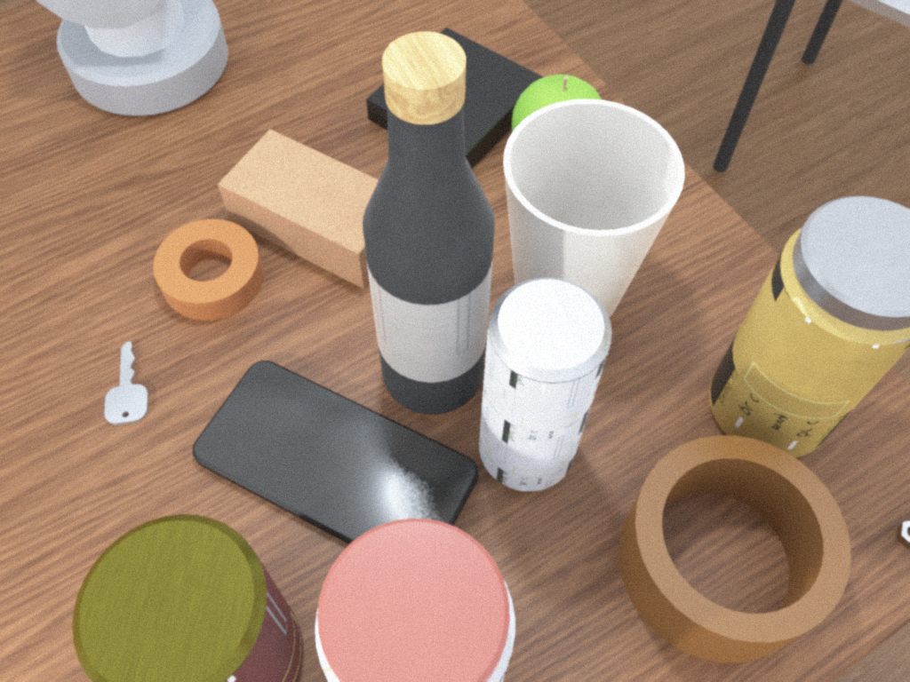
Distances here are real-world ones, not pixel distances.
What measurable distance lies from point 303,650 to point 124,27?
0.401 metres

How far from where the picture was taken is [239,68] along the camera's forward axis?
2.096 ft

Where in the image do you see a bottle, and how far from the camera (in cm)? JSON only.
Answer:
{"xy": [428, 233], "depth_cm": 36.4}

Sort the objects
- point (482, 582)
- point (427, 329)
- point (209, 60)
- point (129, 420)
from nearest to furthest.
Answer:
point (482, 582), point (427, 329), point (129, 420), point (209, 60)

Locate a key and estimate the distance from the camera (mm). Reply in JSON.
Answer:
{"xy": [126, 394], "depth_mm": 497}

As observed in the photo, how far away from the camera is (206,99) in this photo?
2.043ft

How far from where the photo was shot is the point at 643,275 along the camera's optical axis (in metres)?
0.547

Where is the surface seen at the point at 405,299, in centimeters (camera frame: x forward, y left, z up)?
(39.7, 2.3, 1.9)

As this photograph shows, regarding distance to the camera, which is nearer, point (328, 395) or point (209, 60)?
point (328, 395)

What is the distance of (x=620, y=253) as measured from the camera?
43.9 centimetres

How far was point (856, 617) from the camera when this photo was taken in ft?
1.444

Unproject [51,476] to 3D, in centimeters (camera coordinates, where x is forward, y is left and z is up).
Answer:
(47.5, 22.1, -7.4)

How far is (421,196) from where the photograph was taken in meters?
0.352

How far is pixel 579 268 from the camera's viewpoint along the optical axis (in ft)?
1.477

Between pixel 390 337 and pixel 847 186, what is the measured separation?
1478mm

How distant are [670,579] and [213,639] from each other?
0.204 m

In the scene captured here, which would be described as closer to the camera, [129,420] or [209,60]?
[129,420]

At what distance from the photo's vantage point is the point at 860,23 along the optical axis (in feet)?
6.214

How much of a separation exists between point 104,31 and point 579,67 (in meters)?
0.332
